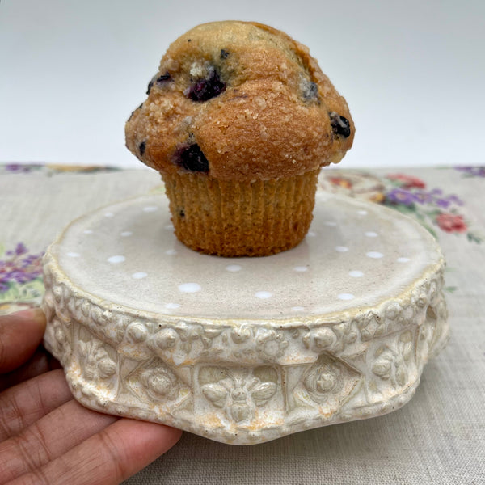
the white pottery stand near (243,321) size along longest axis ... 14.2 cm
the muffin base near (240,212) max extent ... 5.6 cm
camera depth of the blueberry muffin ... 31.1 cm
